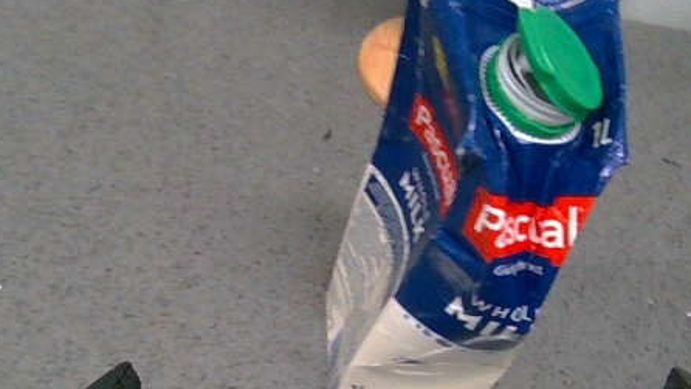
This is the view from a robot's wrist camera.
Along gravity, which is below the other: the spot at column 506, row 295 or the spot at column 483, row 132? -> spot at column 506, row 295
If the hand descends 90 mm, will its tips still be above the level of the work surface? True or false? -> True.
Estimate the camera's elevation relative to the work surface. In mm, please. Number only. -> 283
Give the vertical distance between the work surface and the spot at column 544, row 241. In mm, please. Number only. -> 156
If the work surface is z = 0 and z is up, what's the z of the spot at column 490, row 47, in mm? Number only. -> 191
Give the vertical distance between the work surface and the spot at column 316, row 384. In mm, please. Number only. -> 0
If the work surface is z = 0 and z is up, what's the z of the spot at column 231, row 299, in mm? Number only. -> 0
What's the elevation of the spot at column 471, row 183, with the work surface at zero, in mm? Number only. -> 167
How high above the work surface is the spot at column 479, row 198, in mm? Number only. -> 165
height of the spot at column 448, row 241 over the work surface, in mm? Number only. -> 145
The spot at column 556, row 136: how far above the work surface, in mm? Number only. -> 179
